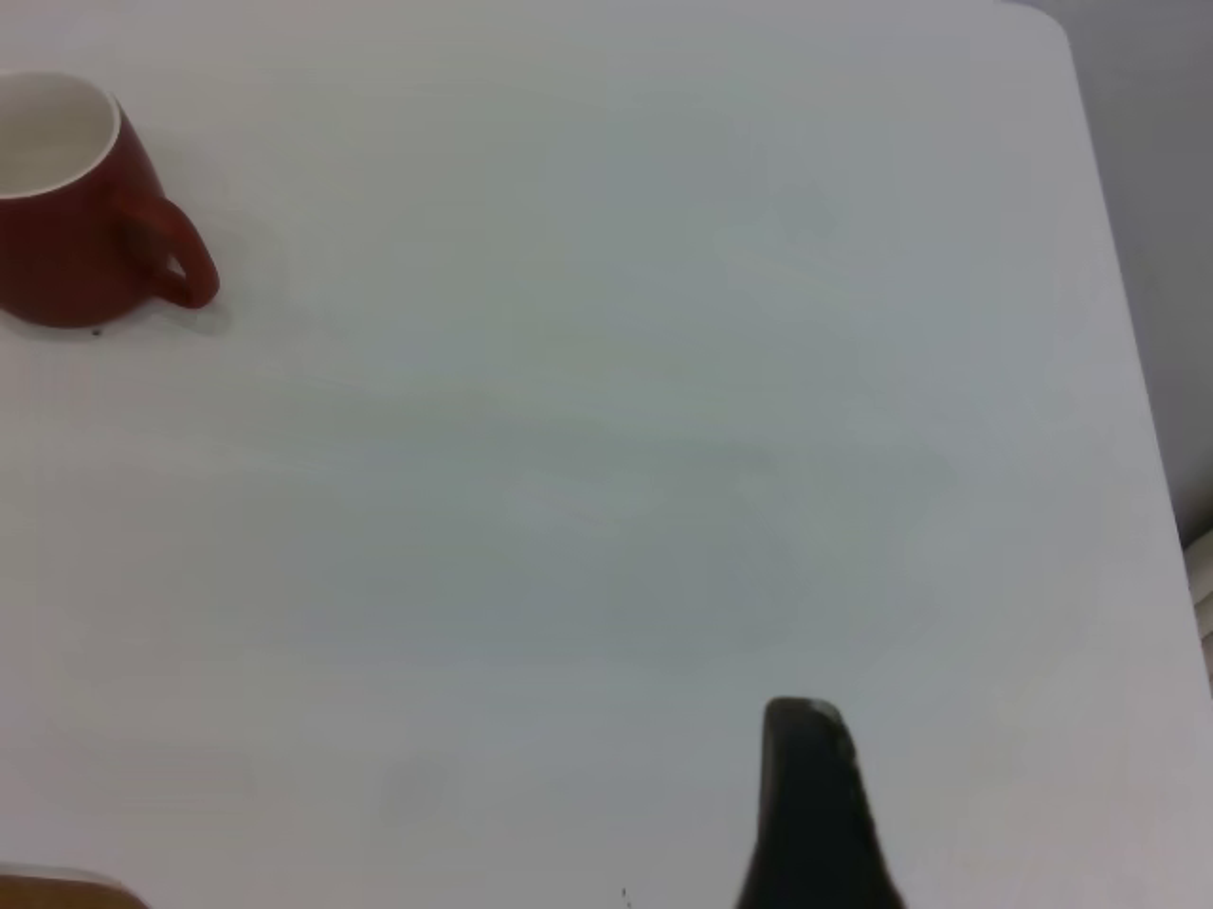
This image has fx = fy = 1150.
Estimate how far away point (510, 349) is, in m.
0.565
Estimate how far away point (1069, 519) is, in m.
0.537
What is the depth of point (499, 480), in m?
0.527
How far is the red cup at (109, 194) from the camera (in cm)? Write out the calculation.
True size ≈ 10.3 cm
Opposite edges: (109, 93), (109, 319)
Size in pixels = 319 − 93 = 226 px
Distance = focal length × true size ÷ size in pixels = 1150 × 10.3 ÷ 226 = 52.4 cm
